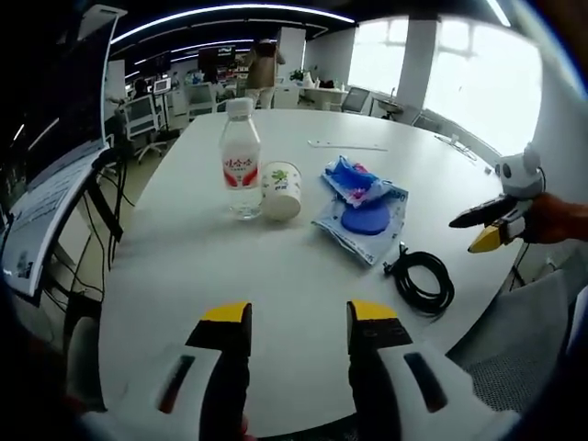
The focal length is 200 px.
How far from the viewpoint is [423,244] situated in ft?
0.93

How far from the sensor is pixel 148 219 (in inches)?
10.58

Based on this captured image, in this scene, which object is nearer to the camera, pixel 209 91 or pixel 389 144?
pixel 389 144

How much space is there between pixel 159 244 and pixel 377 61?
4.38 m

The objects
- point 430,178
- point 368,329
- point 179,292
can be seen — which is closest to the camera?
point 368,329

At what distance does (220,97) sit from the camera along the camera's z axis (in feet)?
6.97

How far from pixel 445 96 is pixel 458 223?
116.54 inches

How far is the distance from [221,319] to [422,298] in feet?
0.76

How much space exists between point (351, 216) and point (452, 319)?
0.23 m

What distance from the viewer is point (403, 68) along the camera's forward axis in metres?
2.10

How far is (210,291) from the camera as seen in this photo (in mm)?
198

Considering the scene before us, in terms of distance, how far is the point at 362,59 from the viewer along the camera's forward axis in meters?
3.02

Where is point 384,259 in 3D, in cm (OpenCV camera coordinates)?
(12.2, 5.9, 25.8)

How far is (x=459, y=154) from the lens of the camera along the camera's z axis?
919mm

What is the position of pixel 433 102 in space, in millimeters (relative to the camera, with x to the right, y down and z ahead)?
(1973, -1721, 1971)

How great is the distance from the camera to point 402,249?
0.25 metres

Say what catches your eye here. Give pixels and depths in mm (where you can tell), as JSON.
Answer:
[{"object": "white tabletop", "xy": [303, 276], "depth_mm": 230}, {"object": "water bottle", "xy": [241, 161]}, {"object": "paper cup", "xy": [281, 190], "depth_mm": 267}, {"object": "coiled black cable", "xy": [423, 278]}]

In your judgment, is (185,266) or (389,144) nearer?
(185,266)
